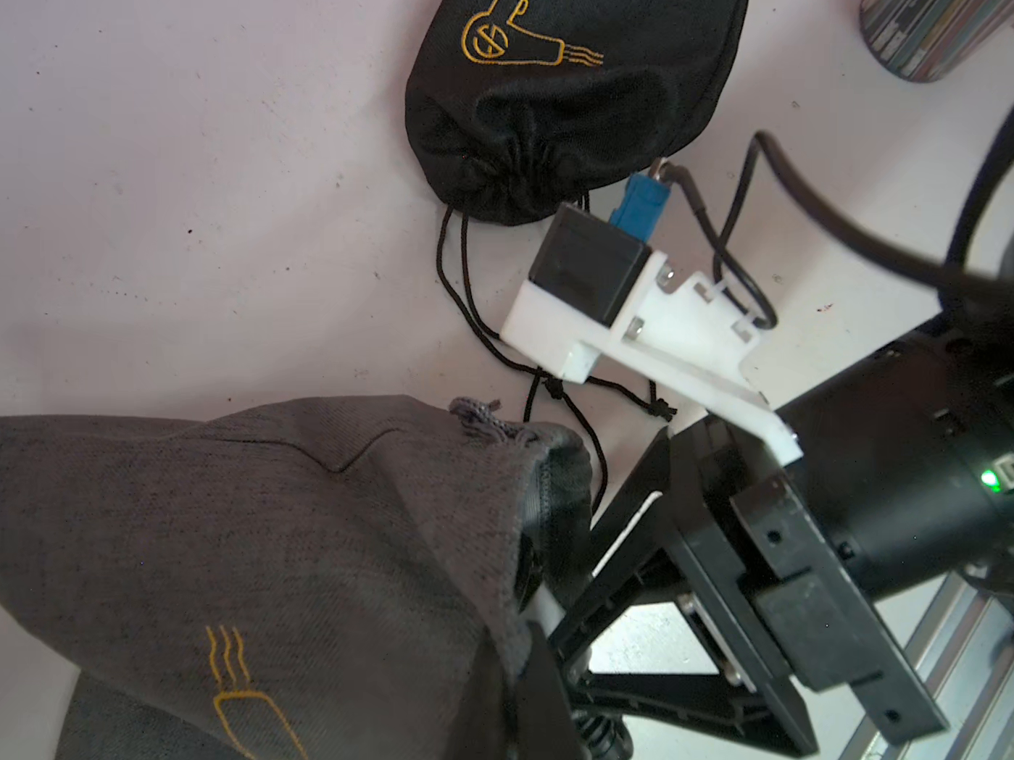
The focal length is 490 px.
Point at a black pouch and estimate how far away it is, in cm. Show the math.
Pixel: (575, 53)
Endpoints: (406, 87), (722, 87)
Span in pixels = 722 - 406 = 316 px
Real span ~ 16.7 cm
Distance from the camera = focal length * real span / span in pixels = 490 * 16.7 / 316 = 25.9 cm
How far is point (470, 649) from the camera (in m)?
0.145
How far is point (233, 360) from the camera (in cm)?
24.9
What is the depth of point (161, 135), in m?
0.266
